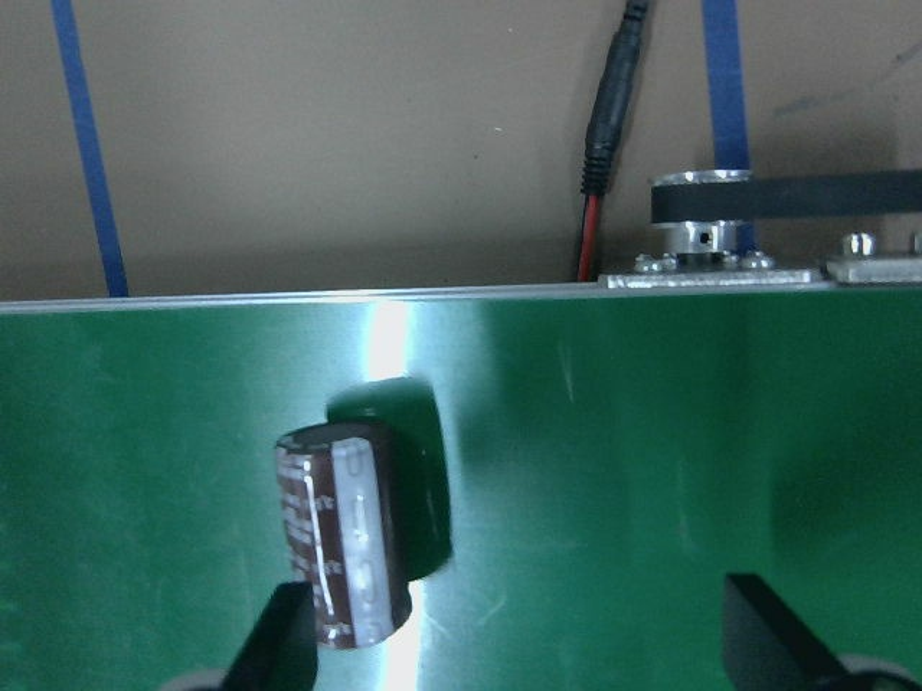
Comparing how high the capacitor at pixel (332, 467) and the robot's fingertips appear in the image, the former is higher.
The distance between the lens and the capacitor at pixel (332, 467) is 16.8 centimeters.
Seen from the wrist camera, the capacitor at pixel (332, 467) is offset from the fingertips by 4.5 centimeters to the left.
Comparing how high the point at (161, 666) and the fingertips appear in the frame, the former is lower.
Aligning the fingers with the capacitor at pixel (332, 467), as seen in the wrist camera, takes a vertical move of 2.8 centimeters up.
